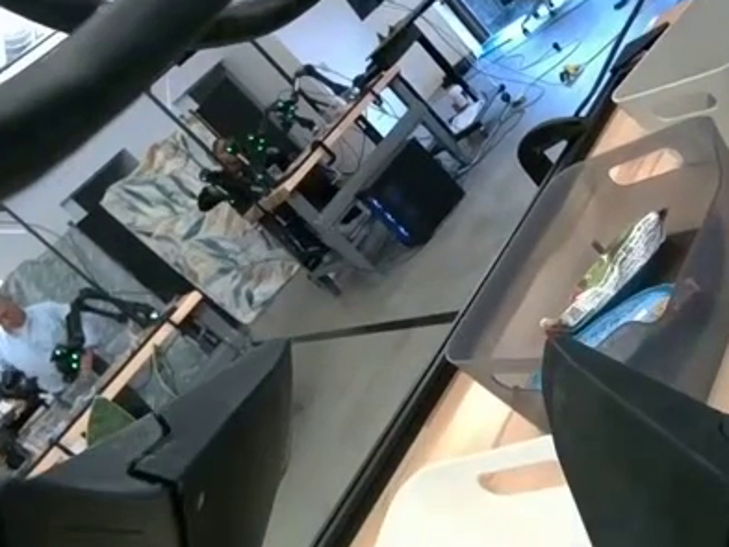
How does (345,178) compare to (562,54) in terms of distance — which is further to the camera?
(562,54)

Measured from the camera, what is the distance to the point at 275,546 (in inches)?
98.70

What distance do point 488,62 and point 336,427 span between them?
3199 mm

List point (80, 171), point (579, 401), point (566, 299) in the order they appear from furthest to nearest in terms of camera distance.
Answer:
point (80, 171) > point (566, 299) > point (579, 401)

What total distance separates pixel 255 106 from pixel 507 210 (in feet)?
6.958

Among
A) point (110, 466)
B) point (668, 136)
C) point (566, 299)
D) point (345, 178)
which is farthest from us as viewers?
point (345, 178)

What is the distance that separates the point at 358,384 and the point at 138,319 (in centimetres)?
138.7

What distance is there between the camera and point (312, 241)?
13.533ft

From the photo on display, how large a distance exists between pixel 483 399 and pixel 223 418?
42.8cm

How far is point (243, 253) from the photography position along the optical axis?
4581mm

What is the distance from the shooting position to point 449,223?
373.2cm

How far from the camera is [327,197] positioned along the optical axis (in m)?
3.801

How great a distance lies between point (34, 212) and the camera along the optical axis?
13.510 ft

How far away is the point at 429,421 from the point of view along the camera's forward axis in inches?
20.23

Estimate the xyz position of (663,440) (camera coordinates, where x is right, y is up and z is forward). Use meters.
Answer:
(0.034, -0.019, 0.069)

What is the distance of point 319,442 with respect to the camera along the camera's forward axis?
2.894 m

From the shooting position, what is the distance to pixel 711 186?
388 mm

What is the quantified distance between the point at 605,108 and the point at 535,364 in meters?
0.487

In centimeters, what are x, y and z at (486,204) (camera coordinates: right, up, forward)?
(70.8, 39.9, 348.0)

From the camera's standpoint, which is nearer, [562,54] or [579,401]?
[579,401]

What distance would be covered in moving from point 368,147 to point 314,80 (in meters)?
0.652

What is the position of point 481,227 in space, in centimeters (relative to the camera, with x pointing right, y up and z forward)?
(63.8, 25.5, 328.9)

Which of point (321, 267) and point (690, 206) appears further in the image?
point (321, 267)
